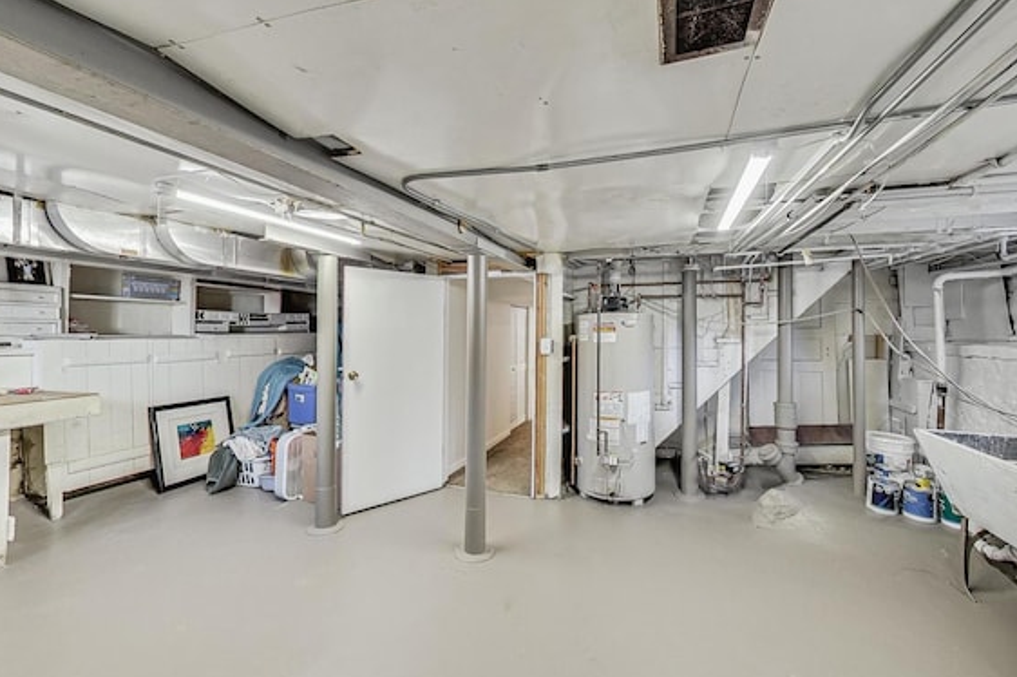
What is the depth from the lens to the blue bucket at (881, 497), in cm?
341.2
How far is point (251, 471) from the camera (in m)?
3.842
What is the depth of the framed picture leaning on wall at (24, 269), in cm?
325.0
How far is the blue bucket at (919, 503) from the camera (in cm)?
328.1
